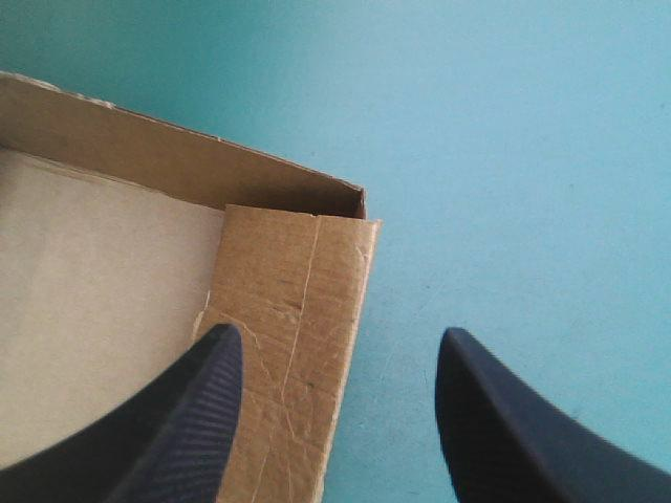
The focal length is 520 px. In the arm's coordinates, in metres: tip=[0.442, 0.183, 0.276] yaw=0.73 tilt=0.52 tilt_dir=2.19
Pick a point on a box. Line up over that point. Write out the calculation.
Box: at (150, 231)
Where the gripper would land: (314, 330)
Error right in the image: about -0.098 m
Error up in the image: about 0.055 m
Image right, in the arm's axes = (cos(yaw), sin(yaw)) = (cos(0.73), sin(0.73)) = (0.745, 0.667)
Image up, in the arm's axes = (-sin(yaw), cos(yaw)) = (-0.667, 0.745)
Move = error right * image right + error up * image up = -0.098 * (0.745, 0.667) + 0.055 * (-0.667, 0.745) = (-0.110, -0.024) m
Target = tip + move = (0.442, 0.183) + (-0.110, -0.024) = (0.332, 0.159) m
Length of the move = sqrt((-0.110)^2 + (-0.024)^2) = 0.113 m
Lined up before the move (within 0.02 m)? 0.113 >= 0.02, so no
